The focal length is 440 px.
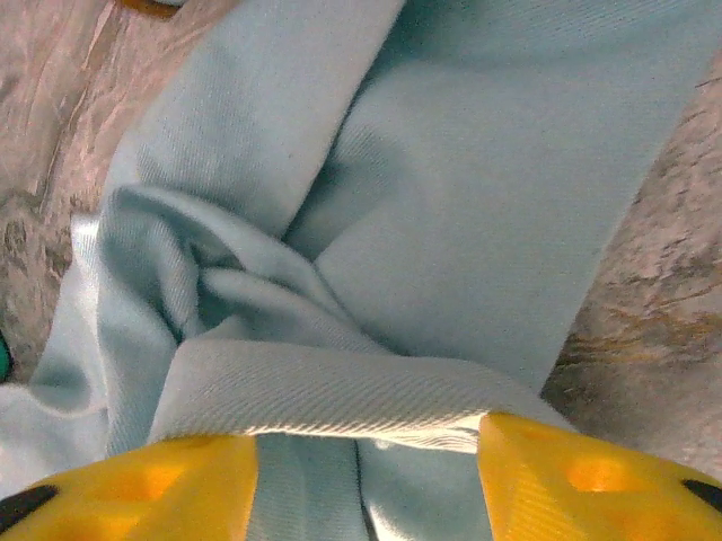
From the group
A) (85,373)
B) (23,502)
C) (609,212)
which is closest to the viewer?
(23,502)

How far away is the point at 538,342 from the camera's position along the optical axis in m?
0.139

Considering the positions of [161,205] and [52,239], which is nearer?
[161,205]

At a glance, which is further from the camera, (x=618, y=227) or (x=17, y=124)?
(x=17, y=124)

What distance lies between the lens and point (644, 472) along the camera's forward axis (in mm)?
65

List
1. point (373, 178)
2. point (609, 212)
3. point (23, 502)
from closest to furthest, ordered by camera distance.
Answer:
point (23, 502) < point (609, 212) < point (373, 178)

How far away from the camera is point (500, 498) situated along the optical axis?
8.2 cm

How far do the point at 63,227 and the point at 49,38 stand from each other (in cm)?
13.0

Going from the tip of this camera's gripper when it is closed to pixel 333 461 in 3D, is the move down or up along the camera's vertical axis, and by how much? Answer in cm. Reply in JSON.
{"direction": "down", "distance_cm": 2.6}

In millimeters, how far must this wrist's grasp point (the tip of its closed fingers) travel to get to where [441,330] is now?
60

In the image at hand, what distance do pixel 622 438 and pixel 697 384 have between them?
30mm

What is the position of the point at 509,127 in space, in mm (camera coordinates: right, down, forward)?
(46, -45, 139)

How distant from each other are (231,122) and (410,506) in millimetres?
153

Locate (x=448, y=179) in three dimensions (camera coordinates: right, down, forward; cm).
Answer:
(2.9, -3.1, 14.8)

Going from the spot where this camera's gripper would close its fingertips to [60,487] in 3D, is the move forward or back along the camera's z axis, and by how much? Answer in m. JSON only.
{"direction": "back", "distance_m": 0.029}

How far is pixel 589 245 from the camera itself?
138mm

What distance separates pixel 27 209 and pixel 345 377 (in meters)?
0.390

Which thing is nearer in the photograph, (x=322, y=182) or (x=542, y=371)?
(x=542, y=371)

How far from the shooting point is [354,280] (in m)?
0.158

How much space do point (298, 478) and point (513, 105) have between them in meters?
0.132

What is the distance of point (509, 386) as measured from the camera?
0.094 m

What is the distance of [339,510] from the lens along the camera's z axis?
143 mm

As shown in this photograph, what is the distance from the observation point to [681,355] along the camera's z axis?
13.2 cm

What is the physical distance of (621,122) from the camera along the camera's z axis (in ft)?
0.411

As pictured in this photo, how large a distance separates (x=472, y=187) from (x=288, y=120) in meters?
0.074

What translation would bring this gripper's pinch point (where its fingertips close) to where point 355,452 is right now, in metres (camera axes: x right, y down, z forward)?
(-0.003, 0.026, 0.055)

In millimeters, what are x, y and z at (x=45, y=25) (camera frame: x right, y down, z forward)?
(-214, -166, 295)
